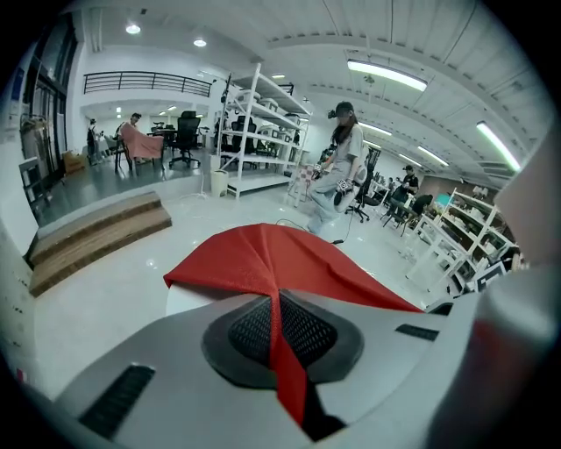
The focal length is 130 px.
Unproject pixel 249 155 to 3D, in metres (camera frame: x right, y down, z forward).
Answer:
(-0.462, -1.267, 2.153)

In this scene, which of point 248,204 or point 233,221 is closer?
point 233,221

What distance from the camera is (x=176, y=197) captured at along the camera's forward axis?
1627mm

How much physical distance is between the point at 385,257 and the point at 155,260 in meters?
2.681

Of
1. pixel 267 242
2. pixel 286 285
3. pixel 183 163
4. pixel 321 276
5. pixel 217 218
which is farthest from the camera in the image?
pixel 183 163

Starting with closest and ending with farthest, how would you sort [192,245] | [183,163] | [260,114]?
1. [192,245]
2. [260,114]
3. [183,163]

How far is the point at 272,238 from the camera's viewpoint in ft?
1.250

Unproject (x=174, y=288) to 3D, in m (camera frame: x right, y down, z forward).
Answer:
(-0.187, 0.115, 0.197)

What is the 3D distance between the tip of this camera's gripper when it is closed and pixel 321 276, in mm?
231

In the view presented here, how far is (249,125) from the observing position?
2.081 metres

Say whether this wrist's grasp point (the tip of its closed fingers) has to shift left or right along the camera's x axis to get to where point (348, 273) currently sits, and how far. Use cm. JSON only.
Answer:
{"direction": "right", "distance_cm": 18.7}

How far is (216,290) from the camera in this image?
218 mm

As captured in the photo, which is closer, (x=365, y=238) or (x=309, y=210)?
(x=365, y=238)

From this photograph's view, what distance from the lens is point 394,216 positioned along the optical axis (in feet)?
7.927

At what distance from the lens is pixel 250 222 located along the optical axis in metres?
1.576

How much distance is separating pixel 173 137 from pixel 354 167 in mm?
3294

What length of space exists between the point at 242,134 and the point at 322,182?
1.251 meters

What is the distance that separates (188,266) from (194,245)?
100.8cm

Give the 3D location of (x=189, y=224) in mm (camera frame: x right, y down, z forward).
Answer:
(-927, -31, 1287)

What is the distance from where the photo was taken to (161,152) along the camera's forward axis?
171.2cm

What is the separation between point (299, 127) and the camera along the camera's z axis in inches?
91.88

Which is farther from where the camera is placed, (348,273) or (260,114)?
(260,114)

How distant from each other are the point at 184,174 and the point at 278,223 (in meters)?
1.646

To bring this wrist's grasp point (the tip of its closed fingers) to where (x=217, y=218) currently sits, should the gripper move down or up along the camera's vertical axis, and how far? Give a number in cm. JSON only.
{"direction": "up", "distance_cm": 15.0}

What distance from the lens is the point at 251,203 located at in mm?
1974

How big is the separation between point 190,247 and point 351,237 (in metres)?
2.054

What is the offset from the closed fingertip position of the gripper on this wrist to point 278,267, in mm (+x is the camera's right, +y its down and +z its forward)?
(-1, 41, 192)
